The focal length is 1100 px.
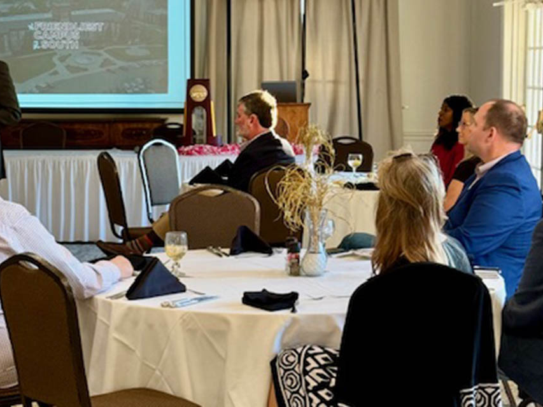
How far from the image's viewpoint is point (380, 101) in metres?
11.3

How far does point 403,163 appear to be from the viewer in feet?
9.47

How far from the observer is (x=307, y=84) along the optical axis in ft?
37.5

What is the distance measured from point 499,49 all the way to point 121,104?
4.10 m

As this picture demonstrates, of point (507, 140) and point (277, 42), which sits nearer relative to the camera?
point (507, 140)

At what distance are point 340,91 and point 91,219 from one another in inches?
137

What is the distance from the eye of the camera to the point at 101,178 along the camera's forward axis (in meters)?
6.86

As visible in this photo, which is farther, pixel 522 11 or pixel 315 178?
pixel 522 11

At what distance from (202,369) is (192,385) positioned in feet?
0.21

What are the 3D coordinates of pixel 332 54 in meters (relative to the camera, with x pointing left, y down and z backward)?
(-0.63, -1.55, -11.44)

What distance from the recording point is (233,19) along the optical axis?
37.5 ft

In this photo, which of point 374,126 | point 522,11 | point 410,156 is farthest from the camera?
point 374,126

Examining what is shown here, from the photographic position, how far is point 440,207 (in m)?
2.91

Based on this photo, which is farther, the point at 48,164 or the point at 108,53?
the point at 108,53

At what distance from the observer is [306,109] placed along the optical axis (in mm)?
10346

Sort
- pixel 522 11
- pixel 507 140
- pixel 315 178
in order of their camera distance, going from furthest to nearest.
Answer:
pixel 522 11 → pixel 507 140 → pixel 315 178

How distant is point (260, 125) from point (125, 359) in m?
3.28

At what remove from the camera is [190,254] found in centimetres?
426

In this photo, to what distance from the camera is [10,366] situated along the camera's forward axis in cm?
346

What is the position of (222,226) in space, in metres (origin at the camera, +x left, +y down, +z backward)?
(0.22, 0.10, -4.89)

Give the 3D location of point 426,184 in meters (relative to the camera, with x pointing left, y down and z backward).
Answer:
(-0.40, -0.05, -2.87)

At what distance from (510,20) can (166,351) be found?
21.6ft

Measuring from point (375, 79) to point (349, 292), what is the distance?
8.05 m
